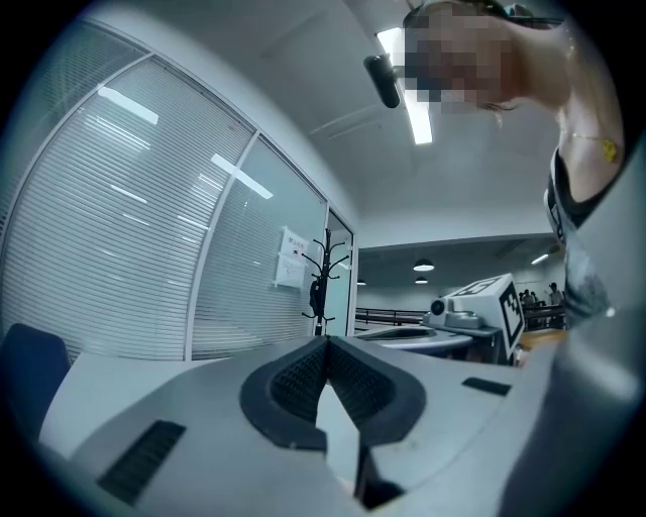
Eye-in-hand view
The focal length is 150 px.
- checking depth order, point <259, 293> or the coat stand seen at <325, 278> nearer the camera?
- The closer one is point <259, 293>.
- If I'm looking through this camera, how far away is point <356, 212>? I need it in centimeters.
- I'd say 247.5 centimeters.
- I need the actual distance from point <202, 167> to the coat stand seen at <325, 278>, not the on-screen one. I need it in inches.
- About 42.8 inches.
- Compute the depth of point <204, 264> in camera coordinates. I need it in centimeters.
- Point <204, 264> sits about 67.5 centimeters away.
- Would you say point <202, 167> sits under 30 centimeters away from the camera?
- No
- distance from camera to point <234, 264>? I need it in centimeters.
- The camera is 83.5 centimeters from point <234, 264>.
